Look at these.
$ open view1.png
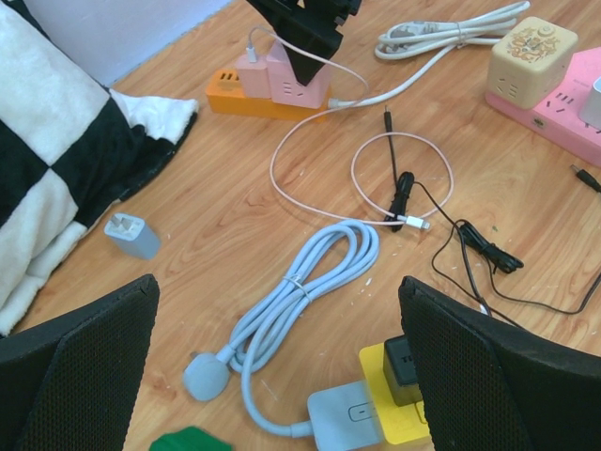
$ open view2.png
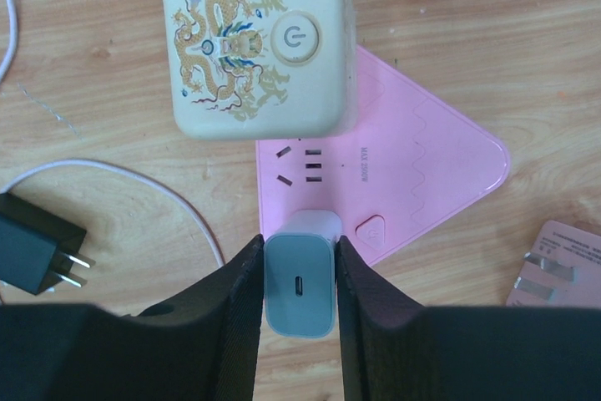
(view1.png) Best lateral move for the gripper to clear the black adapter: left.
